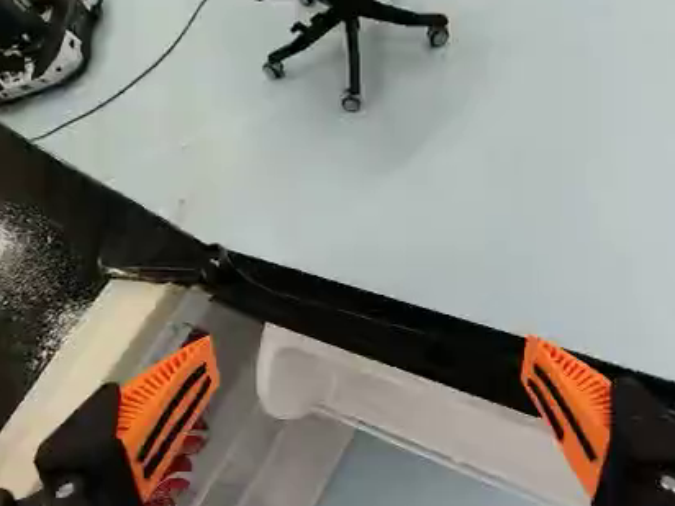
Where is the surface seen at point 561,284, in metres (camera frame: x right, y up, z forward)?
(0.563, -0.078, 0.937)

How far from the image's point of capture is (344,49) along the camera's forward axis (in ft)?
4.842

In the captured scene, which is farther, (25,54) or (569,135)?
(25,54)

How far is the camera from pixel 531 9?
4.232 feet

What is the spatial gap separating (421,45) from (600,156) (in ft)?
2.377

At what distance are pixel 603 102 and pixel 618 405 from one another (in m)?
1.278

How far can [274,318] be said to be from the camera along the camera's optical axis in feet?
0.861

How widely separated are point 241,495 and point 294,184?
907 mm

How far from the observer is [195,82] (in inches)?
65.75

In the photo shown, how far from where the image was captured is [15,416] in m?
0.281

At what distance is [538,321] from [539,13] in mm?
1056

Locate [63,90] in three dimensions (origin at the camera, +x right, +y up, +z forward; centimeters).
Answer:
(-127.8, 76.0, 193.6)

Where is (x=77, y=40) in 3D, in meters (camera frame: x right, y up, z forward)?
(-1.197, 0.988, 1.910)

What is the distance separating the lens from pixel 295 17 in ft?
5.366

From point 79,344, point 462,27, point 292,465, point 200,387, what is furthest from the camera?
point 462,27

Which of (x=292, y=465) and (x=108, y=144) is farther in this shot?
(x=108, y=144)

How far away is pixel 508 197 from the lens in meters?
1.065

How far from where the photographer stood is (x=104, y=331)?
0.940ft

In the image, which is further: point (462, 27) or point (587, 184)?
point (462, 27)

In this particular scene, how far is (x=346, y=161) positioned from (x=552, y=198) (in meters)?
0.632

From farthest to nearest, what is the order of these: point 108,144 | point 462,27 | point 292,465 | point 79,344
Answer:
point 108,144, point 462,27, point 292,465, point 79,344

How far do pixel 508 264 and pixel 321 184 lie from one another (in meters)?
0.627

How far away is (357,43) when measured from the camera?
4.392 ft
